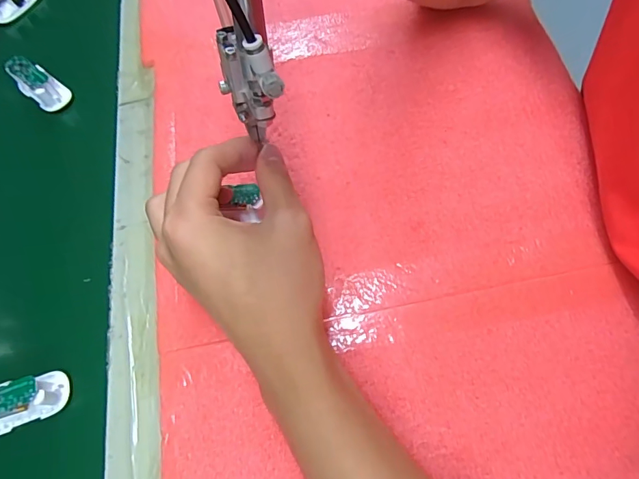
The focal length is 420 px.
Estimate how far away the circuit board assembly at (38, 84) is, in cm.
37.2
